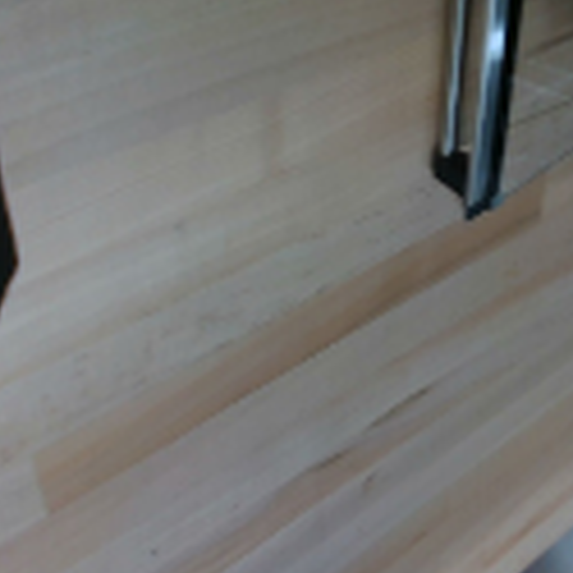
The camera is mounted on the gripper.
> I need to know if the point at (405, 52) is closer than 17 centimeters to the camera. Yes or no?
No.
> camera to the point at (181, 249) distance pls
Round it.
32 centimeters.
> How much distance lies between the point at (414, 433) and the point at (272, 29), point to point? Round it.
30 centimeters.
> The point at (181, 249) and the point at (364, 272): distance? Round it.
14 centimeters.
> Quick one: depth of the point at (414, 433)? Round it.
49 centimeters.
> What is the distance between the camera and the point at (43, 29)? Round it.
25 centimeters.
> Tell me the distance between the camera and the point at (277, 148). Round it.
33 centimeters.
> For this image, determine the depth of the point at (272, 29). Round it.
30 centimeters.
